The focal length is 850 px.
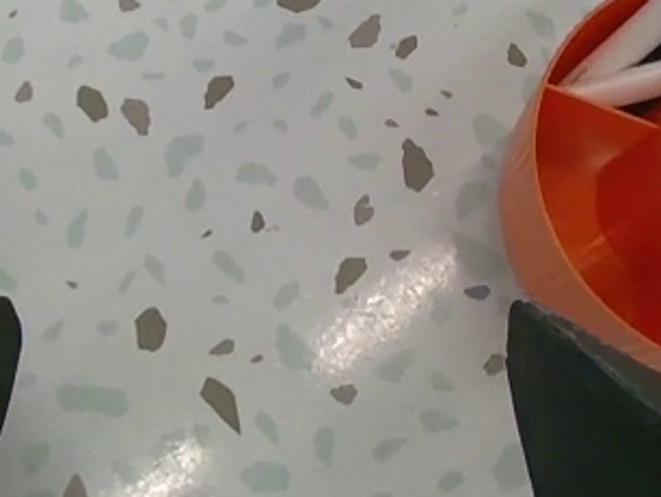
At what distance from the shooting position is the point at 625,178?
0.323 metres

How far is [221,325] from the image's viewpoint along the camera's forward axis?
37.5 cm

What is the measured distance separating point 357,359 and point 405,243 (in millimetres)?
56

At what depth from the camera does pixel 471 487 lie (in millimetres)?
361

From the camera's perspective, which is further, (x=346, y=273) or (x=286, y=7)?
(x=286, y=7)

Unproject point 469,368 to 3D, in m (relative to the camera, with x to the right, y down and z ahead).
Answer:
(0.060, 0.051, 0.371)

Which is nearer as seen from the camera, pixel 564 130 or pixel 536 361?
pixel 536 361

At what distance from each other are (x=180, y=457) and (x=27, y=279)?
0.105 m

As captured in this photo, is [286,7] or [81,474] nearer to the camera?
[81,474]

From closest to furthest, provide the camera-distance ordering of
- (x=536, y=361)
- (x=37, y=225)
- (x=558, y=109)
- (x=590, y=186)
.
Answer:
(x=536, y=361) → (x=558, y=109) → (x=590, y=186) → (x=37, y=225)

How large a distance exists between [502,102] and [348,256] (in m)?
0.103

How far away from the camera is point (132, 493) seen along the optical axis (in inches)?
14.22

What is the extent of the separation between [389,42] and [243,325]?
15.2cm

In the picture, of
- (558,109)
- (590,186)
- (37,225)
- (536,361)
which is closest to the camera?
(536,361)

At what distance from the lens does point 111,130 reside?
0.393m

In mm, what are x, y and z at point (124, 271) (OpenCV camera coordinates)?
(-93, 10, 380)

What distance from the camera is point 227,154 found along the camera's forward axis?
0.391 metres

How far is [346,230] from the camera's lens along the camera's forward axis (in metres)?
0.383

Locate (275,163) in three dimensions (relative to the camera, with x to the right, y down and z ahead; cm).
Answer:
(-2.6, -4.0, 39.0)

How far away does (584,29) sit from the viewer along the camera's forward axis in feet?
0.994

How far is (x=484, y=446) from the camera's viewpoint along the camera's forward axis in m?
0.365

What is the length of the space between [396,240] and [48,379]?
165 mm

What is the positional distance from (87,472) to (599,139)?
9.83 inches
